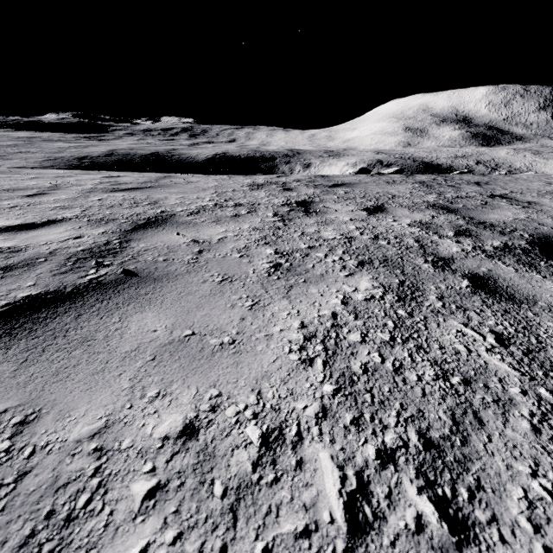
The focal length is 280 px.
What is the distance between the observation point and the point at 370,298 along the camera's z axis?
169cm

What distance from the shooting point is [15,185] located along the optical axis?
4.95 m

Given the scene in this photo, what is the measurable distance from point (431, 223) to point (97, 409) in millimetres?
3637

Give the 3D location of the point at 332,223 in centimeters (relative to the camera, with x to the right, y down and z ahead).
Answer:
(65, -62, 323)

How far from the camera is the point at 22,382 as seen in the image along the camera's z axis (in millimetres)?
1053

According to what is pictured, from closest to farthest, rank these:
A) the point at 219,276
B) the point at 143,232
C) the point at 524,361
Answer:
1. the point at 524,361
2. the point at 219,276
3. the point at 143,232

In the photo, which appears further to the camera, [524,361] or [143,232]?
[143,232]

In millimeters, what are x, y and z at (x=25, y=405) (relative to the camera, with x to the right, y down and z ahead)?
(-875, 451, 964)

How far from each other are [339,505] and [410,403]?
46 cm

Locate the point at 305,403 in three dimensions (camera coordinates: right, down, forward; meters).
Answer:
(0.11, 0.46, 1.01)

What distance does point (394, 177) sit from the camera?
7910mm

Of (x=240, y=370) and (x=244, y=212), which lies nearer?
(x=240, y=370)

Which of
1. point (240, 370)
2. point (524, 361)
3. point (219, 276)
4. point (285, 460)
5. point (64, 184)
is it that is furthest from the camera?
point (64, 184)

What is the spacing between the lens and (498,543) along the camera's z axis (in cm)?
67

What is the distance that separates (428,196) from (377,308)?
4479mm

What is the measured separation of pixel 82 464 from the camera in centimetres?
80

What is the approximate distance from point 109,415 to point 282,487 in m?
0.62

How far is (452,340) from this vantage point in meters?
1.35

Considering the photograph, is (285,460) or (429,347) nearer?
(285,460)

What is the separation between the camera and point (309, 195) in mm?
4840

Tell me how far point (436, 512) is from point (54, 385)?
1.31 m

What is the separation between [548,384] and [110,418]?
167cm

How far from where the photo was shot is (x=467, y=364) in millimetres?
1210
